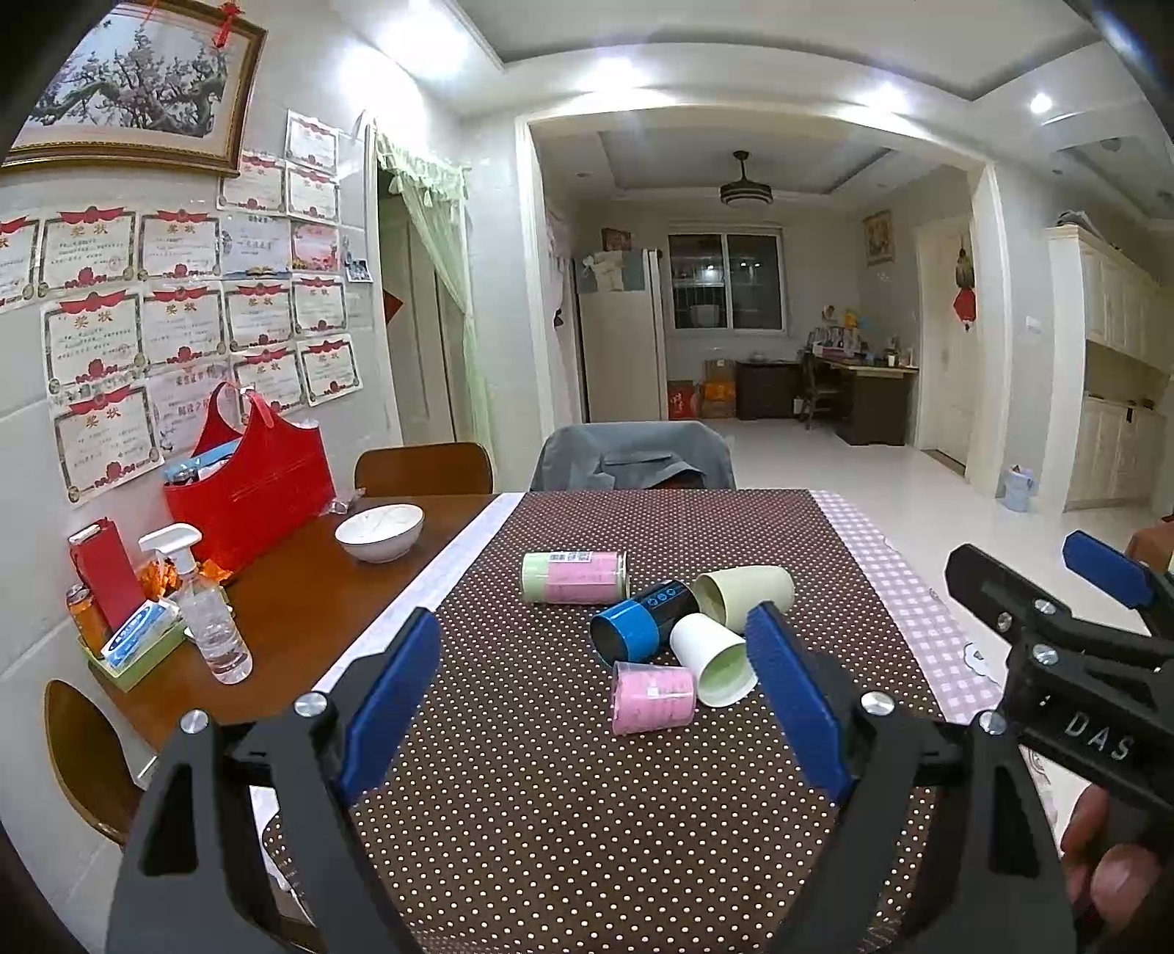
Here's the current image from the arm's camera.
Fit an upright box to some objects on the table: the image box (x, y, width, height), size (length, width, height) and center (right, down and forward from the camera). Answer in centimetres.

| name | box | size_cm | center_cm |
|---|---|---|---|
| pink cup | [612, 662, 84, 73] | [7.3, 4.4, 6.0] | [5.7, 19.8, 35.1] |

